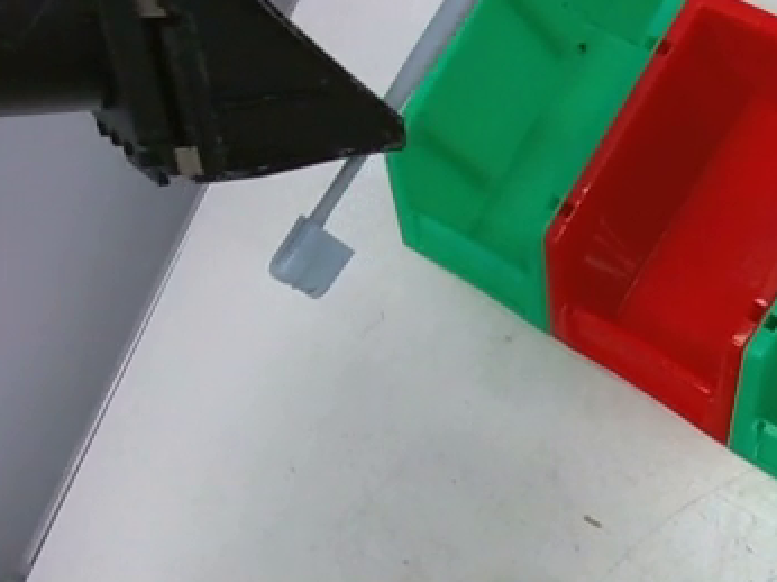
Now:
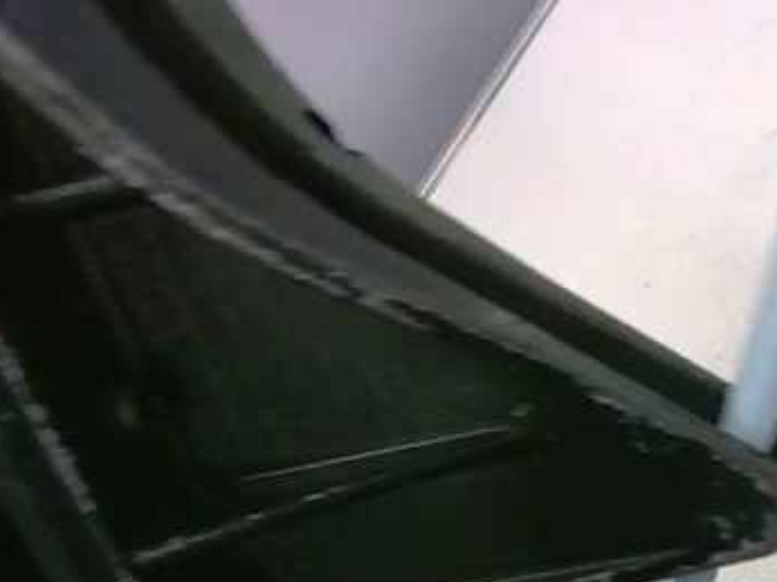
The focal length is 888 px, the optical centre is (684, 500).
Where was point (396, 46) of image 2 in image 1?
[32, 322]
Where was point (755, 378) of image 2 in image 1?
moved
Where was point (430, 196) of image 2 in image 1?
[90, 443]
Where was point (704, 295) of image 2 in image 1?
[338, 465]
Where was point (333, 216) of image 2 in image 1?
out of view
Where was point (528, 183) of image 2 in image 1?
[177, 411]
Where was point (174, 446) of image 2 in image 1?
out of view
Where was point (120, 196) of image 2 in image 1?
out of view
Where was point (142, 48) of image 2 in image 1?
out of view
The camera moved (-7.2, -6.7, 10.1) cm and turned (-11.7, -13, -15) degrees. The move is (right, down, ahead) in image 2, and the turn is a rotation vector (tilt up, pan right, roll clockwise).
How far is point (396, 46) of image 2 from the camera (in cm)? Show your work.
Same point in image 1: (32, 322)
Lens distortion: too large to triangulate
Depth by eye ~ 55.6 cm
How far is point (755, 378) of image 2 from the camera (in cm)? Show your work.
Same point in image 1: it moved, so can't triangulate
Depth by eye ~ 11.1 cm
